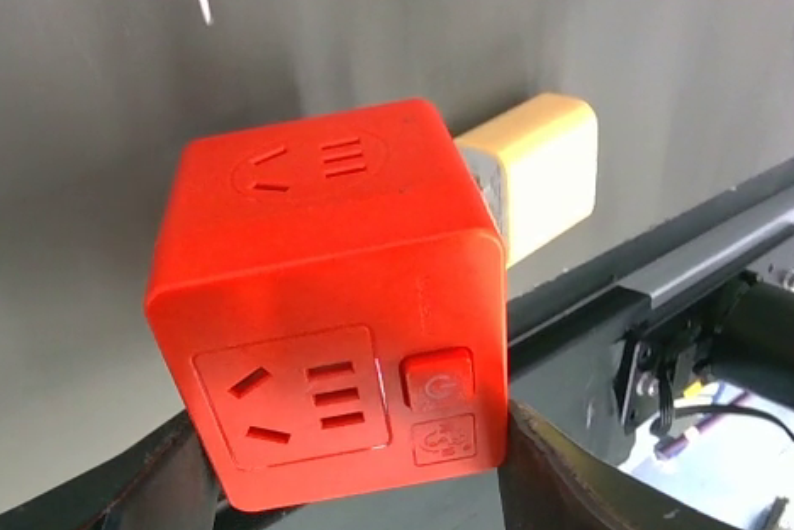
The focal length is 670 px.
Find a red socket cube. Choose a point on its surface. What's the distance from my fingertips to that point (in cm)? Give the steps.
Where the fingertips would meet: pixel (357, 417), depth: about 14.9 cm
Red socket cube: pixel (329, 299), depth: about 10.7 cm
Forward = object depth - fingertip depth = 10.7 - 14.9 = -4.2 cm
Right of the fingertips: about -0.5 cm
Down from the fingertips: about -2.4 cm
Distance = sqrt(forward^2 + right^2 + down^2) = sqrt((-4.2)^2 + (-0.5)^2 + (-2.4)^2) = 4.9 cm
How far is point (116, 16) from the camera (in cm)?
13.5
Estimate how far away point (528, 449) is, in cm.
11.8
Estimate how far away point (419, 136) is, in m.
0.132
